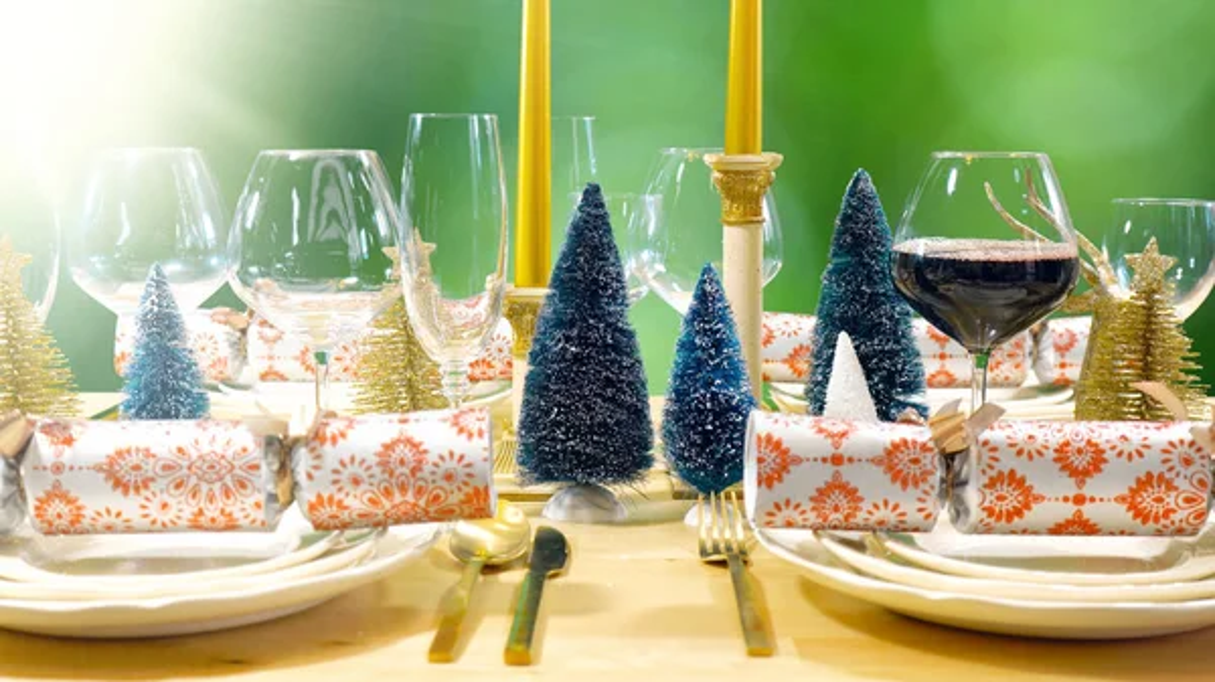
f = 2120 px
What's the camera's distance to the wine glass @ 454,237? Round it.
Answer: 108 centimeters
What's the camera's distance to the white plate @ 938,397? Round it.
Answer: 141 centimeters
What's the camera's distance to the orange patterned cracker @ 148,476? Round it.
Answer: 101 centimeters
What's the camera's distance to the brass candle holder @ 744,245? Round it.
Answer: 128 centimeters
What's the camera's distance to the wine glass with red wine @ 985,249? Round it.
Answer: 112 centimeters
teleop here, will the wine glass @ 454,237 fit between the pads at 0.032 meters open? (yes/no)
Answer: No
